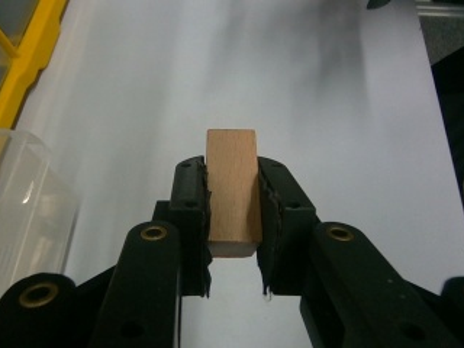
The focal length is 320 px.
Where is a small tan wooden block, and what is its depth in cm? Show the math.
Position in the image: (232, 190)
Edges: (232, 129), (235, 256)
Size in the image = √((235 − 232)² + (256 − 129)²) = 127 px
Physical size ≈ 3.9 cm
Depth = focal length × physical size ÷ size in the image = 320 × 3.9 ÷ 127 = 9.8 cm
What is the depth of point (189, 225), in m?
0.075
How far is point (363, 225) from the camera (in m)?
0.222
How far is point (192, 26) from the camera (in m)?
0.311
